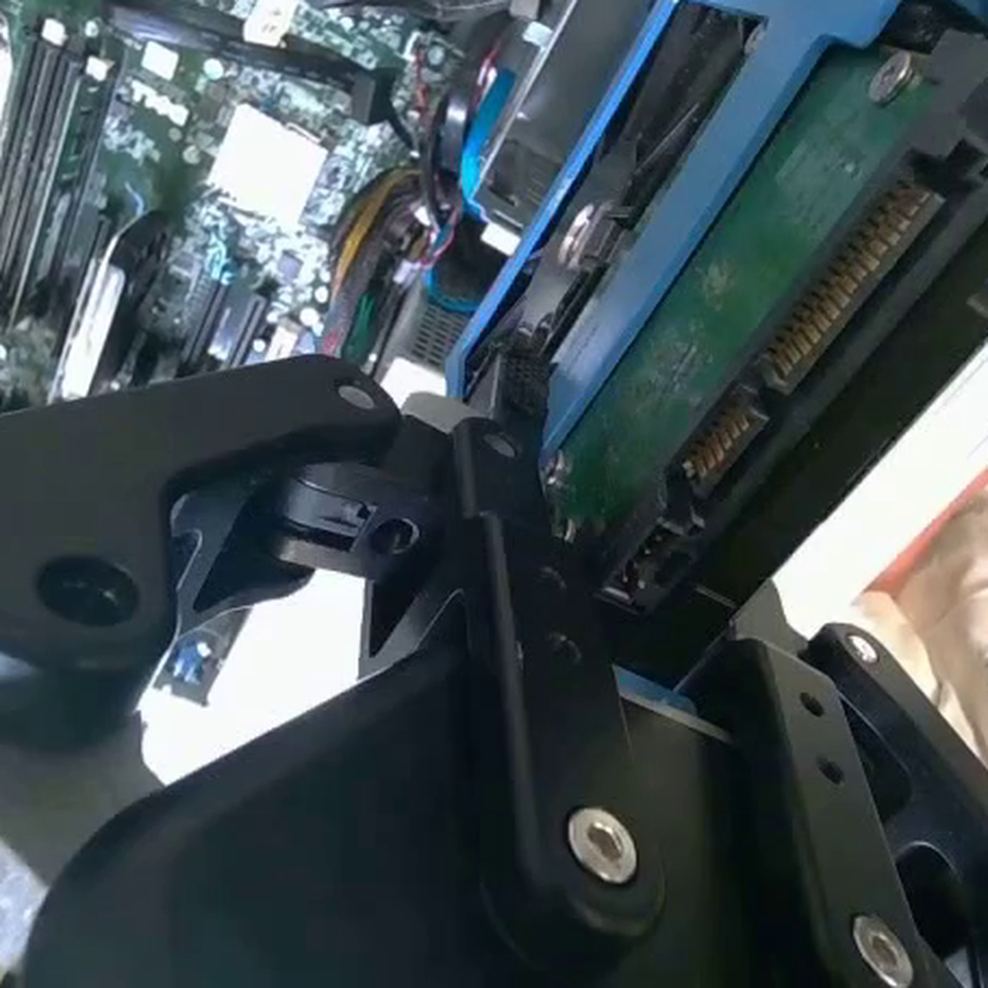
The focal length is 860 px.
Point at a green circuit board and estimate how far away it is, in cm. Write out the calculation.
Position in the image: (821, 157)
Edge pixels: (578, 527), (867, 98)
Apparent size = sqrt((867 - 578)**2 + (527 - 98)**2) = 517 px
Actual size ~ 6.2 cm
Depth = focal length * actual size / apparent size = 860 * 6.2 / 517 = 10.3 cm
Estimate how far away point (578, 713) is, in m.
0.075
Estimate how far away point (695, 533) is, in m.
0.101
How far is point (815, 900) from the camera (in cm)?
7.0
